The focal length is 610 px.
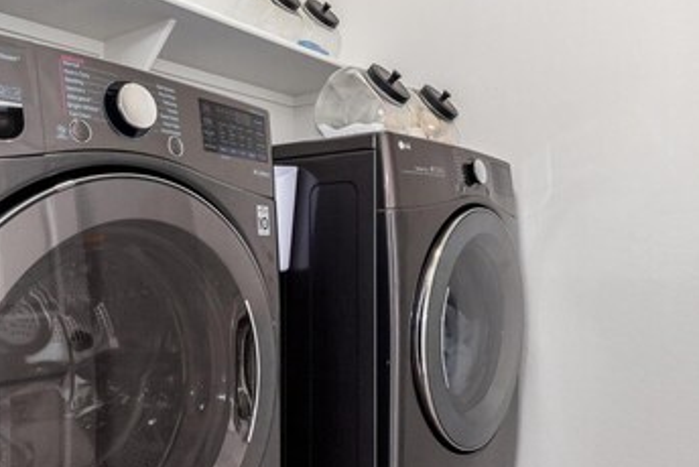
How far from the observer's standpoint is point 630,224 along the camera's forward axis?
5.09 feet

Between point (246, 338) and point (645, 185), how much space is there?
1103 millimetres

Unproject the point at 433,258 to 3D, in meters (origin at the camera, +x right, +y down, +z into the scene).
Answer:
(0.18, 0.06, 1.31)

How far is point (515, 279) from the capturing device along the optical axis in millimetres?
1604

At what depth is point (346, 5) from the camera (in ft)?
6.94

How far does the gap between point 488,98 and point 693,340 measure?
0.85 meters

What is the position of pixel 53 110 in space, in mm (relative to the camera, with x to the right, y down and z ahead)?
(-377, -157, 793)

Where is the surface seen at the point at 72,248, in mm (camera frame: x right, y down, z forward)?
(-353, 20, 786)

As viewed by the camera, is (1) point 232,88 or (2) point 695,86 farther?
(1) point 232,88

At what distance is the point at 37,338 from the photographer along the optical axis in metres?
0.77

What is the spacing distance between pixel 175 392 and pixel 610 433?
1.17 meters

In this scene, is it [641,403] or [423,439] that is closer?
[423,439]

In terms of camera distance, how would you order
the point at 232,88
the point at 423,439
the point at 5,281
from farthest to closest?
the point at 232,88, the point at 423,439, the point at 5,281

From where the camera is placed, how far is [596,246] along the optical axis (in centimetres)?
160

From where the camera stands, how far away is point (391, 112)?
5.63ft

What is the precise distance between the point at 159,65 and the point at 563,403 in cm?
146

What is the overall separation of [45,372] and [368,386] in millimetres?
632

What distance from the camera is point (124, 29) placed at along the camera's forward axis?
1.55m

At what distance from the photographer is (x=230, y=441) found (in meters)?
0.99

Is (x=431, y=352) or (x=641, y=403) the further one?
(x=641, y=403)

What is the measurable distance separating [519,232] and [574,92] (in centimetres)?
41

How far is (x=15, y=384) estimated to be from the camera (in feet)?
2.45

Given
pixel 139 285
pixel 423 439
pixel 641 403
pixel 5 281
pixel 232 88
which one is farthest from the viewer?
pixel 232 88
